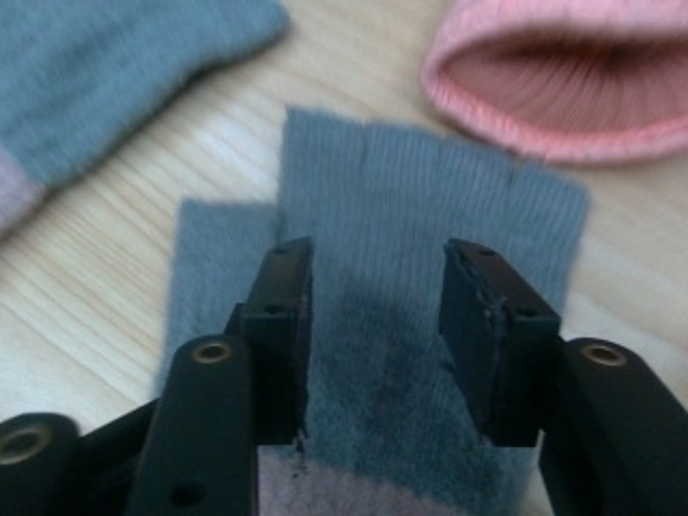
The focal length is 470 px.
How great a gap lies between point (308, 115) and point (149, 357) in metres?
0.087

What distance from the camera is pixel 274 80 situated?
0.165 metres

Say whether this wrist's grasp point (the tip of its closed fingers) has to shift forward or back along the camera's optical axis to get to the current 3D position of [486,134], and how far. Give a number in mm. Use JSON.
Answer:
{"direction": "forward", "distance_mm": 33}

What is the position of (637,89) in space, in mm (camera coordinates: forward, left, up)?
(137, -85, 49)

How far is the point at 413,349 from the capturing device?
103mm

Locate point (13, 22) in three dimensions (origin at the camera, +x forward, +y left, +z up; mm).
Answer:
(157, 114, 81)

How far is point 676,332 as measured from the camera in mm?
136

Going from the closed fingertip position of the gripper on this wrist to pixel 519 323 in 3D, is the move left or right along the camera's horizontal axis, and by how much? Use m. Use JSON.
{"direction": "right", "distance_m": 0.020}

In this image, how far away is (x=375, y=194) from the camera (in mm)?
123

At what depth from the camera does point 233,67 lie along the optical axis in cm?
16.6

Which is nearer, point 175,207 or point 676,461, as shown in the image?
point 676,461

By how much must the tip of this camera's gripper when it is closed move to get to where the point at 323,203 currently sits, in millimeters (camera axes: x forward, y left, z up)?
(10, 11, 21)

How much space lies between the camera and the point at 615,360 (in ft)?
0.224

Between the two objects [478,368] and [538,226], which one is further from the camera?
[538,226]

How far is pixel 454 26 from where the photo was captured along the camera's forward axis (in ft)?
0.429

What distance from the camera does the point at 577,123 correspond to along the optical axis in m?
0.143

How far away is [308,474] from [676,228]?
0.135 metres

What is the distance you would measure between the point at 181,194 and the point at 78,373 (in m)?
0.059

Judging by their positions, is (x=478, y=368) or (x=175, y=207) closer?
(x=478, y=368)

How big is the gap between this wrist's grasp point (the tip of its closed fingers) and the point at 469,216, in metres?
0.034

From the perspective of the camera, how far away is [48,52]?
15.1cm

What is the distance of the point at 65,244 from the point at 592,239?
16.1 centimetres

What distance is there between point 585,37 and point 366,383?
0.357 ft

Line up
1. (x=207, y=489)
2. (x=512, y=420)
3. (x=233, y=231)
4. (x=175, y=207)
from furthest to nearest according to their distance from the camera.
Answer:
(x=175, y=207) > (x=233, y=231) > (x=512, y=420) > (x=207, y=489)

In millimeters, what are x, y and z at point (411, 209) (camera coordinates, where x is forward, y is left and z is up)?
(121, -17, 12)

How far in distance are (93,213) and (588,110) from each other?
0.154m

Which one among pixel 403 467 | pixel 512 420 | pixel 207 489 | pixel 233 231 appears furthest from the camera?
pixel 233 231
